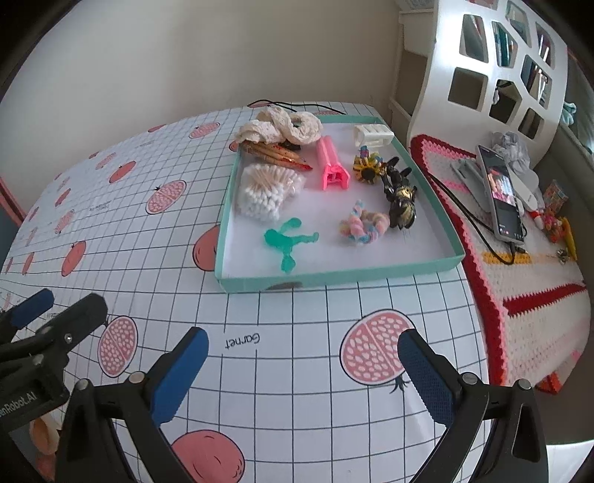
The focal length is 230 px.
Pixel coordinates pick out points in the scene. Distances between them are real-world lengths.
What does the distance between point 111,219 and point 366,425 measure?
0.424 m

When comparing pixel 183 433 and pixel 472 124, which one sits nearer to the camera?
pixel 183 433

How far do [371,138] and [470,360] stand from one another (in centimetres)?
28.8

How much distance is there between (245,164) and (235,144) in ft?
0.293

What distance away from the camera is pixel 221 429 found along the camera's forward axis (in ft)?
0.451

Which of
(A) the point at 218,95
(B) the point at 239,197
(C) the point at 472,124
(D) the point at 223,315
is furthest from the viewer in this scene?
(A) the point at 218,95

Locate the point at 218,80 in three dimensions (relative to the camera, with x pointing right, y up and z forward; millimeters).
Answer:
(-223, 491, 443)

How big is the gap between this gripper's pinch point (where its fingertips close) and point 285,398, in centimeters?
7.4

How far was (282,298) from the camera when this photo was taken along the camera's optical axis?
19.8 cm

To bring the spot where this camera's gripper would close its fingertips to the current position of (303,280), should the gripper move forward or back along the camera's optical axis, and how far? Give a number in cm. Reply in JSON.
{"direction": "forward", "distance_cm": 5.7}

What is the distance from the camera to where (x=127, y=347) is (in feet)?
0.555

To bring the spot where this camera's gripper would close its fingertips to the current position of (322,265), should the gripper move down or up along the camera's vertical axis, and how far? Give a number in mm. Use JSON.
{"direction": "up", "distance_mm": 34}

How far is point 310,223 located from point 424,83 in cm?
29.0

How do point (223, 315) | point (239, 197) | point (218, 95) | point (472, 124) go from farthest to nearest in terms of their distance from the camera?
1. point (218, 95)
2. point (472, 124)
3. point (239, 197)
4. point (223, 315)

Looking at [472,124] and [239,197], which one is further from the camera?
[472,124]

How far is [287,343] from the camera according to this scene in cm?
17.6

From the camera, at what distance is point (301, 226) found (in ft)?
0.771

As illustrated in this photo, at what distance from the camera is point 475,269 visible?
20.7 centimetres

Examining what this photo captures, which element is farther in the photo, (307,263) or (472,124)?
(472,124)

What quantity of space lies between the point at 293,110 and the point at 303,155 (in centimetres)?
17.3

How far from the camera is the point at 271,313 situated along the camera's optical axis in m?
0.191

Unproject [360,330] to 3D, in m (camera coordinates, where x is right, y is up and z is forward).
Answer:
(0.050, -0.057, 0.180)

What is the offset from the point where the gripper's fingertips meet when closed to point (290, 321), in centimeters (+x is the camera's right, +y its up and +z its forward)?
(-1.0, -1.3, 5.7)

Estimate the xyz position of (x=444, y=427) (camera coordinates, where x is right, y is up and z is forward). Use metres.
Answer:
(0.123, -0.141, 0.127)

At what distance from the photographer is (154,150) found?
1.231 feet

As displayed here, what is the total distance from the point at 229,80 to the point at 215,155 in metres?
0.335

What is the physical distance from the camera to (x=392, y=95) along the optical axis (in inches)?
18.26
